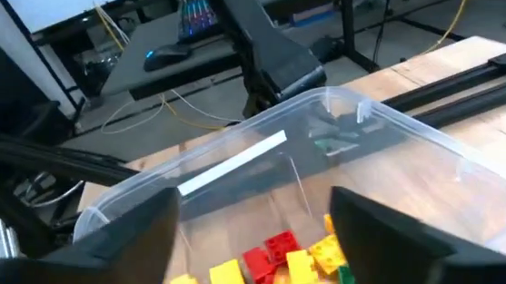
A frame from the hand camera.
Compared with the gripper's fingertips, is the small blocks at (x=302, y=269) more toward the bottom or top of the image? Bottom.
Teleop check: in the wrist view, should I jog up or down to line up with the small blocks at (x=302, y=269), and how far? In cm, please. Down: 14.1 cm.
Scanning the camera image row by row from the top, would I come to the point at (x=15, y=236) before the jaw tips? No.
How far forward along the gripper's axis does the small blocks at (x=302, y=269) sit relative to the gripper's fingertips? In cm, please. 11.4 cm.
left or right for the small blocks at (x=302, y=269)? Right.
